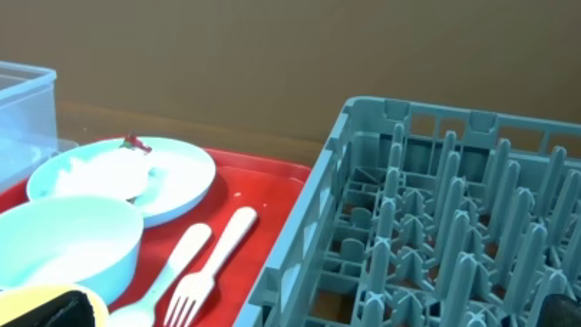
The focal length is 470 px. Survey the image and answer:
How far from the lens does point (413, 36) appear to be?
559 mm

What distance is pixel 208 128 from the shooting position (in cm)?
67.9

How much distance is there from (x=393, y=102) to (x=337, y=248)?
0.189 metres

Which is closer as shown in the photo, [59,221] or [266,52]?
[59,221]

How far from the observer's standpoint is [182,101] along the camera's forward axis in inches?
27.04

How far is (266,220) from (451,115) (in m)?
0.235

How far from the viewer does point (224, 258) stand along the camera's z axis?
0.406 meters

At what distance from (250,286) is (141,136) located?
282mm

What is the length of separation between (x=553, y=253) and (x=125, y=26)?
0.599 m

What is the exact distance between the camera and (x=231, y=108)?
67.0cm

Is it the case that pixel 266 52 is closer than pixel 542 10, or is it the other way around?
pixel 542 10

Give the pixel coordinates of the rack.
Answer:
[535, 263]

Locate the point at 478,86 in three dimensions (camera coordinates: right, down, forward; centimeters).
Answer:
(23.4, -9.6, 56.3)

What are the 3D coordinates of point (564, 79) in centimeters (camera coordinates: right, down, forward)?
(32.8, -10.0, 53.2)

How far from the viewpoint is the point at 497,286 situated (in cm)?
39.5

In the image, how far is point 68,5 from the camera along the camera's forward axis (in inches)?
26.41

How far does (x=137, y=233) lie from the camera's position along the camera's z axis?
0.369 m

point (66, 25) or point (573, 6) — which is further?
point (66, 25)
